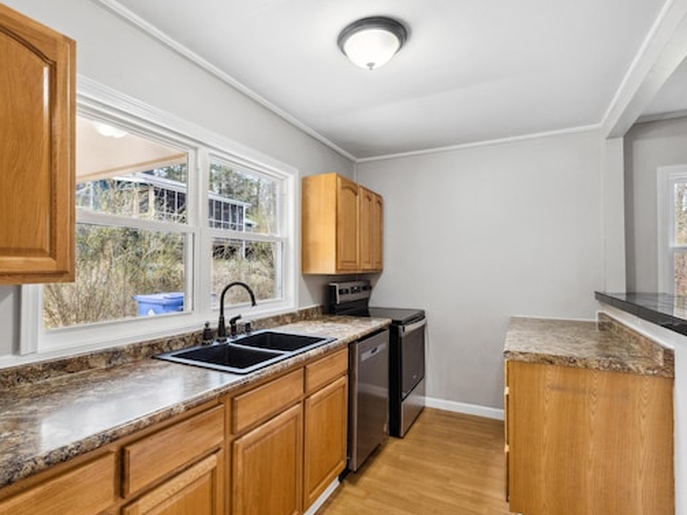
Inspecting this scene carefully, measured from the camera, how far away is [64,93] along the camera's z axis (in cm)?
112

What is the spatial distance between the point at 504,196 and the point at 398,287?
1.29 metres

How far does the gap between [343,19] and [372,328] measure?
1.83 metres

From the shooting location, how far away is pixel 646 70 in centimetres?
211

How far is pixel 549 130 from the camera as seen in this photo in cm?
333

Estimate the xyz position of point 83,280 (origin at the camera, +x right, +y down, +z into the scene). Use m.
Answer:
(-1.15, 0.10, 1.57)

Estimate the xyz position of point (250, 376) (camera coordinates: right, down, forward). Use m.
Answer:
(-0.37, 0.47, 1.46)

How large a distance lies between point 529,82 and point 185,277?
2.42 metres

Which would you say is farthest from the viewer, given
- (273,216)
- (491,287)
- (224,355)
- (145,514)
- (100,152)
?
(491,287)

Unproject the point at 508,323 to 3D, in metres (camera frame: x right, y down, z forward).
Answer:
(1.44, 0.58, 3.43)

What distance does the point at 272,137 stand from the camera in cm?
274

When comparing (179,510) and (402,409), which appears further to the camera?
(402,409)

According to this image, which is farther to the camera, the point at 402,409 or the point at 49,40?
the point at 402,409

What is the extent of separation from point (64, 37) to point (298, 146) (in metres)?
2.02

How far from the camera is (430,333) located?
3.72m

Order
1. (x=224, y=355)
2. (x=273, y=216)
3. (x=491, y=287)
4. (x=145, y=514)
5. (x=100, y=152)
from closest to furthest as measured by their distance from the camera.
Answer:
(x=145, y=514)
(x=100, y=152)
(x=224, y=355)
(x=273, y=216)
(x=491, y=287)

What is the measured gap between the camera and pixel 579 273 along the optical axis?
10.7 ft

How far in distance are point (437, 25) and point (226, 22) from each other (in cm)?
100

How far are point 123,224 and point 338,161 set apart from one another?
2.43 m

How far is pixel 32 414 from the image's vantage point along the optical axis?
1015 mm

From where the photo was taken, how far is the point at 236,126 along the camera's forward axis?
2.37m

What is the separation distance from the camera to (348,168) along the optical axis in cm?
402

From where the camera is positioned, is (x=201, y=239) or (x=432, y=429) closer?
(x=201, y=239)
